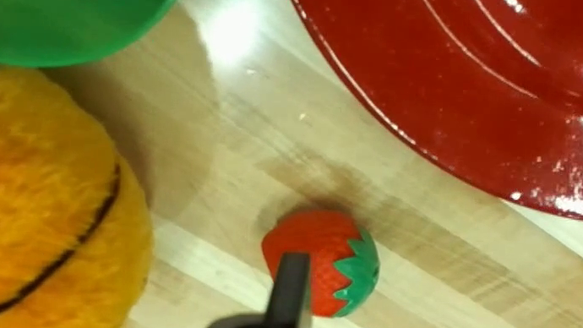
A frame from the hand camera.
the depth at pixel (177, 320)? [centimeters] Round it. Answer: 33 cm.
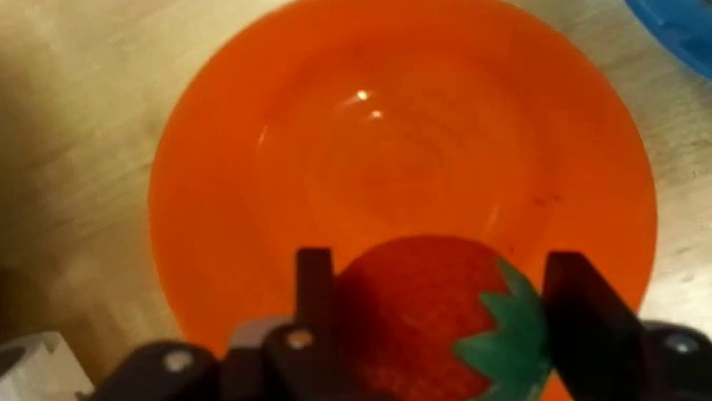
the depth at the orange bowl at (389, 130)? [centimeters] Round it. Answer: 23 cm.
